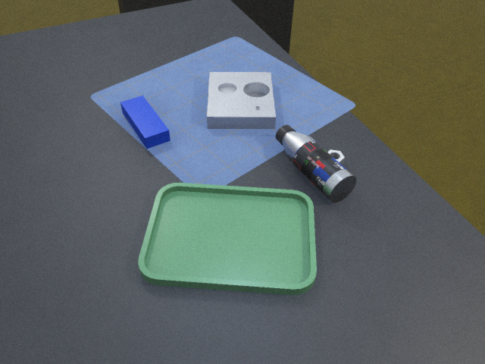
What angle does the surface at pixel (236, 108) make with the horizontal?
0°
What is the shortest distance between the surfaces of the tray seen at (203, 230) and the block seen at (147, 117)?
10.0 cm
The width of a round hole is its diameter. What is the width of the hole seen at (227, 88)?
3.3 cm
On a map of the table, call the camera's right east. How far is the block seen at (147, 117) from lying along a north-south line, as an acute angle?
32°
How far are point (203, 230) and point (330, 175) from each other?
18.7 cm
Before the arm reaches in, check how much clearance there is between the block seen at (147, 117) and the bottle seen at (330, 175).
16.7 cm
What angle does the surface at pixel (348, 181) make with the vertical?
0°
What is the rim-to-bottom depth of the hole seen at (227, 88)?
0.6 cm
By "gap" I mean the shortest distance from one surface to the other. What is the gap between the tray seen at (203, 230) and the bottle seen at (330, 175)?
1.9 cm
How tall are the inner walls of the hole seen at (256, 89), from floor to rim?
1.9 cm
